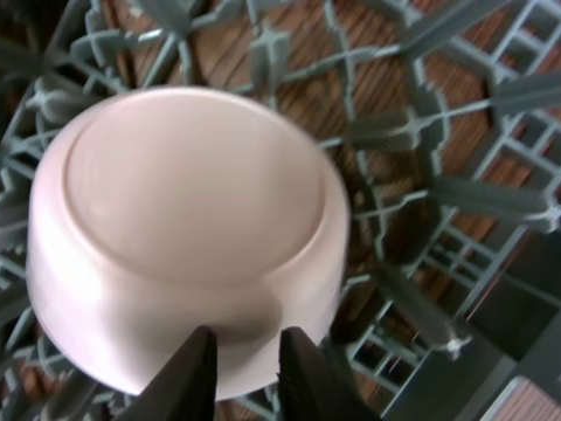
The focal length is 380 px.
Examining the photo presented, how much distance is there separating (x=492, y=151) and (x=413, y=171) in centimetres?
3.8

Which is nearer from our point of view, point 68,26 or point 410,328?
point 68,26

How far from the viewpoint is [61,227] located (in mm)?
96

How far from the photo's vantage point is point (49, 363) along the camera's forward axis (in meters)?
0.197

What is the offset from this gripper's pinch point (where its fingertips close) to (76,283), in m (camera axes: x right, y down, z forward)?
(-0.045, -0.015, 0.001)

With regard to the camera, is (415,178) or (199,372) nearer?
(199,372)

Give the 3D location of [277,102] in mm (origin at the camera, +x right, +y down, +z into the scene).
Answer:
(-2, -55, 193)

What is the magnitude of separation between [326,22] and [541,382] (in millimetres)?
183

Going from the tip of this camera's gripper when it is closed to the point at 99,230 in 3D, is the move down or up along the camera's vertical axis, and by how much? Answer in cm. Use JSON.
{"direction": "up", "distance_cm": 2.9}

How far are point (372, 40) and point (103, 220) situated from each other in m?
0.160

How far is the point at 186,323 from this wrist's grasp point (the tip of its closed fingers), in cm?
1.7

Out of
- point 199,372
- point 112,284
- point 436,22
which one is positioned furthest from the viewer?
point 436,22

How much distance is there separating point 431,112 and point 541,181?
68 mm

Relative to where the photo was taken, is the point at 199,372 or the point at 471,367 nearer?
the point at 199,372

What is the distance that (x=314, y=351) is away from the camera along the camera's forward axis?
3.09 inches

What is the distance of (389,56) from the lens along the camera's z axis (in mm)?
195

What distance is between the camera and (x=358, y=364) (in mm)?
214

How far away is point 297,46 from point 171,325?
0.151 m

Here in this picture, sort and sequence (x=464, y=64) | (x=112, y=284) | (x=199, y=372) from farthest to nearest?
(x=464, y=64) > (x=112, y=284) > (x=199, y=372)

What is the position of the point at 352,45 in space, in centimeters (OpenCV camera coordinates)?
(3.6, -8.3, 19.3)

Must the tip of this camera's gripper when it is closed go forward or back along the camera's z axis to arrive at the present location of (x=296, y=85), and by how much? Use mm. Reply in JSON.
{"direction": "forward", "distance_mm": 98}

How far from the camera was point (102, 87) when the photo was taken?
0.189 metres

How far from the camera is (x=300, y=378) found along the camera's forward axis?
2.76 inches

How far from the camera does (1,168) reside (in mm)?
188

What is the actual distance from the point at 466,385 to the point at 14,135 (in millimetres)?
258

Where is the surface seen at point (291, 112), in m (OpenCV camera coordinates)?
(0.005, -0.050, 0.195)

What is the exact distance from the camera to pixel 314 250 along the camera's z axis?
113 mm
